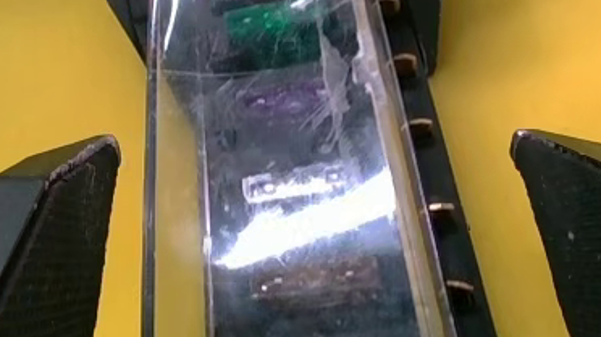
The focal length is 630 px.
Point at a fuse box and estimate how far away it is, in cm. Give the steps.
Location: (393, 120)
Edges: (143, 210), (414, 148)
Size in the image = √((414 − 143)² + (210 − 148)²) = 278 px
True size ≈ 4.6 cm
Depth = focal length × true size ÷ size in the image = 630 × 4.6 ÷ 278 = 10.4 cm
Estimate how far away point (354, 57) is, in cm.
11.1
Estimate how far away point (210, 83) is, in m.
0.119
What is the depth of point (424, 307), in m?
0.088
